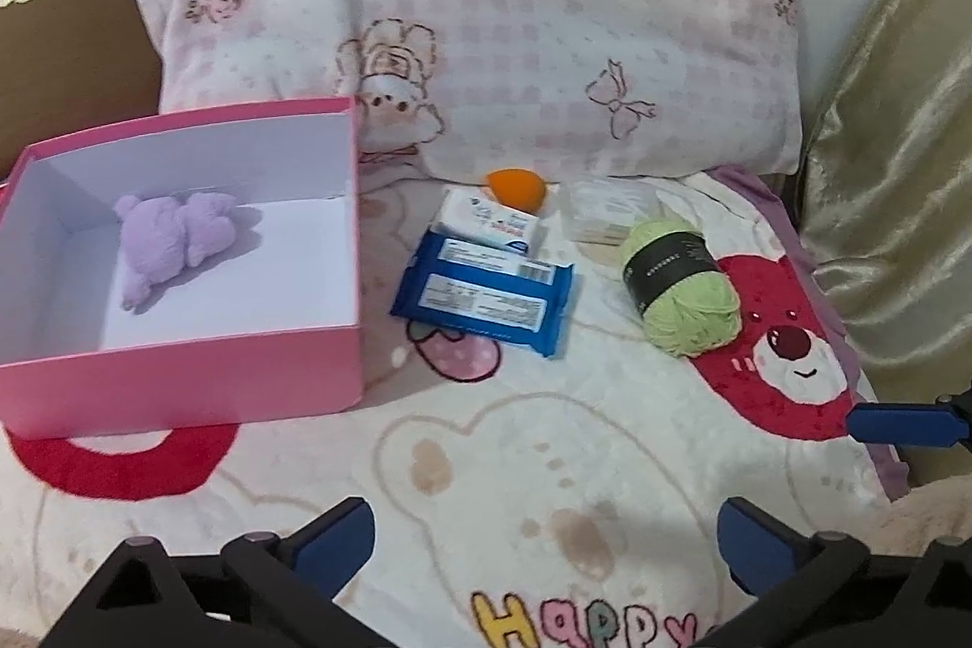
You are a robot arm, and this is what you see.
If motion from the green yarn ball at 685,290's position to the purple plush toy's position continued one more equal step, would it end up to the right or left of the purple plush toy? -> left
Does dragging the pink box at 167,363 leftward take it away from the middle of the image? -> yes
If this photo were flipped left to right, would the orange ball at 516,188 appear to the right or left of the purple plush toy? -> left
With 12 o'clock as straight ahead, which is closer to the direction of the pink box at 167,363 for a viewer at the camera looking where it looks: 9 o'clock or 3 o'clock? -> 9 o'clock
